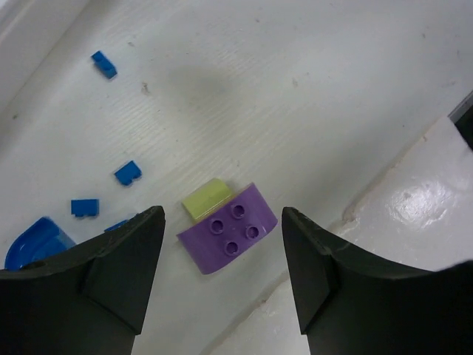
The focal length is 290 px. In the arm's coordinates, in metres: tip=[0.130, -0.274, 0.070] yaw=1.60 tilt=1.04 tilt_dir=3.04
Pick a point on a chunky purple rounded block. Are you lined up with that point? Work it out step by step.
Chunky purple rounded block: pixel (244, 221)
Where the gripper would land if lowered vertically: (218, 214)
Gap right in the image: about 0.016 m
Gap up in the image: about -0.003 m
Image right, in the arm's axes = (cos(yaw), sin(yaw)) = (cos(1.60), sin(1.60)) = (-0.029, 1.000)
Image up, in the arm's axes = (-sin(yaw), cos(yaw)) = (-1.000, -0.029)
Move = gap right * image right + gap up * image up = 0.016 * (-0.029, 1.000) + (-0.003) * (-1.000, -0.029) = (0.003, 0.016) m
Goal = tip + move = (0.130, -0.274) + (0.003, 0.016) = (0.133, -0.258) m
Distance to move = sqrt(0.003^2 + 0.016^2) = 0.016 m
Lined up (within 0.02 m)? 0.016 < 0.02, so yes
